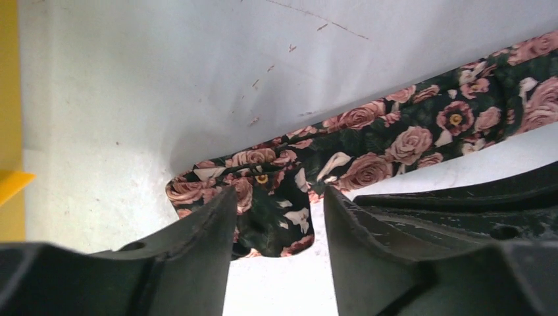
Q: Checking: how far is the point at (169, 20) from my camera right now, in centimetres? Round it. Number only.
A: 13
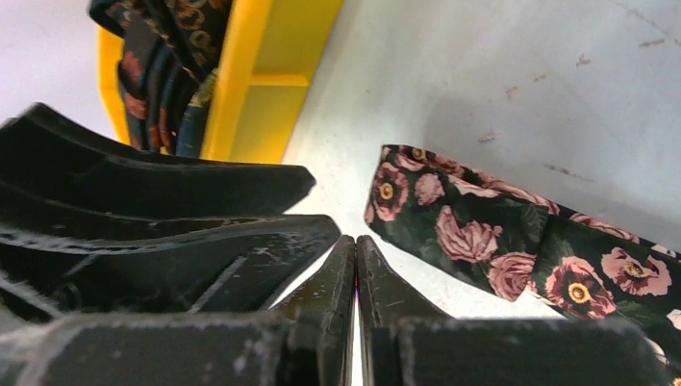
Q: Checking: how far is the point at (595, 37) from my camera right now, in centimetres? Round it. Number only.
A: 13
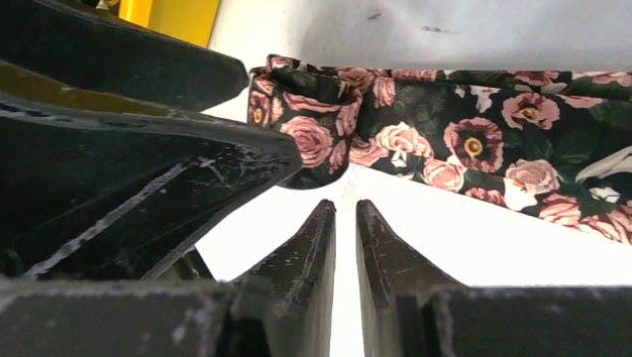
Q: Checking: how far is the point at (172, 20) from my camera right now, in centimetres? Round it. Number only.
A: 25
